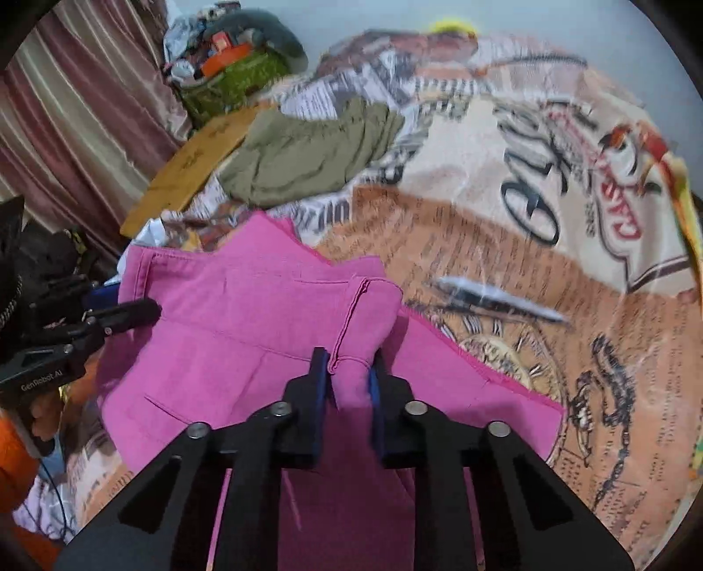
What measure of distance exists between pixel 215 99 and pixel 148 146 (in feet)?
1.606

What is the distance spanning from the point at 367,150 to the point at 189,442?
0.296 metres

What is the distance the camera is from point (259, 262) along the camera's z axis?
0.158 metres

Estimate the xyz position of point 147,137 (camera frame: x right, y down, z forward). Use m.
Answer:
(-1.172, -0.925, 1.099)

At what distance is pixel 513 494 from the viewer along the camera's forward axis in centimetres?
3.9

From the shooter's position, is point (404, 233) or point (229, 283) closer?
point (229, 283)

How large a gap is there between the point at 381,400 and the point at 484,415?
61 millimetres

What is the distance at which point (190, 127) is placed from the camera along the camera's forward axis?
1280mm

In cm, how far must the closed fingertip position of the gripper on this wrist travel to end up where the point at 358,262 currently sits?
5.9

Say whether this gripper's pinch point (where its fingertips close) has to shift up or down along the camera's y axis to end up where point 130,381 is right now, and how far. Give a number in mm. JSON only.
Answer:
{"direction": "down", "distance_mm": 20}

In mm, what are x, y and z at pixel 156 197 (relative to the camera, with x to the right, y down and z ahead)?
(-505, -255, 566)

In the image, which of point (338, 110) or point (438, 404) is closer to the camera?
point (438, 404)

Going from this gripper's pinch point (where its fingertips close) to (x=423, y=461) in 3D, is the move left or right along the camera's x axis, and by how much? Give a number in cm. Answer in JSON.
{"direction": "right", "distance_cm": 2.0}

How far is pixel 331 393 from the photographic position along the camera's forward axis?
10.6 centimetres

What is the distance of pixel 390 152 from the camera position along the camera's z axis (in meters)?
0.239

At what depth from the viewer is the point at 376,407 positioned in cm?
8.5

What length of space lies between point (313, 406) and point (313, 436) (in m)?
0.013

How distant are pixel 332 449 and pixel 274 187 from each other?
0.318 metres

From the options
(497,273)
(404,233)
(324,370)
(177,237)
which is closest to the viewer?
(324,370)

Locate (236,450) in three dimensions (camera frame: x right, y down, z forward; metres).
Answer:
(-0.029, 0.043, 0.060)

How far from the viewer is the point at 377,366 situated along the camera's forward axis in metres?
0.103

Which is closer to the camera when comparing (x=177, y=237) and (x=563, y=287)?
(x=563, y=287)

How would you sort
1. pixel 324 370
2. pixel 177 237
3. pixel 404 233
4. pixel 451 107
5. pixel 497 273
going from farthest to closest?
pixel 177 237 → pixel 451 107 → pixel 404 233 → pixel 497 273 → pixel 324 370

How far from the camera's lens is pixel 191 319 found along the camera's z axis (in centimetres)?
14.1

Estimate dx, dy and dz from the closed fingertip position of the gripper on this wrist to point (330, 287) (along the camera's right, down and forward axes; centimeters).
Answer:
(-0.8, -3.9, 0.8)

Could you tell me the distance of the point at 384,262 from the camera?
0.670 feet

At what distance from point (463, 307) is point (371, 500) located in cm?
13.4
